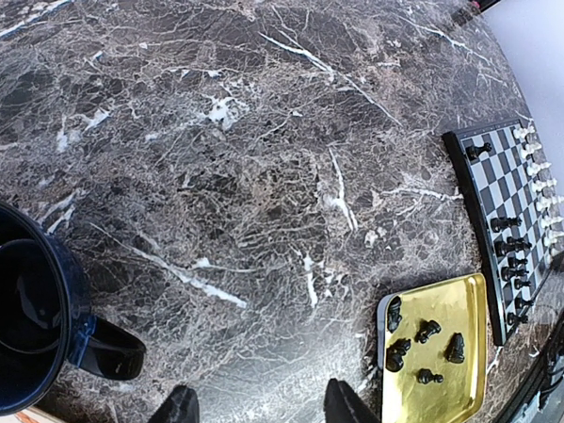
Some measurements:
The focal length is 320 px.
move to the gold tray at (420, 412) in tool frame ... 16.6 cm right, 19.1 cm down, 10.2 cm forward
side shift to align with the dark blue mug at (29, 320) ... 14.2 cm left
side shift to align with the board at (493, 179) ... 30.7 cm right
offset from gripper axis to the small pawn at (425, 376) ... 16.3 cm right, 15.2 cm down
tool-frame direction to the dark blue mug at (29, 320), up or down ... down
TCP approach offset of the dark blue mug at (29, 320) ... 6.1 cm
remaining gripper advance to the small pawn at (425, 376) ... 11.9 cm
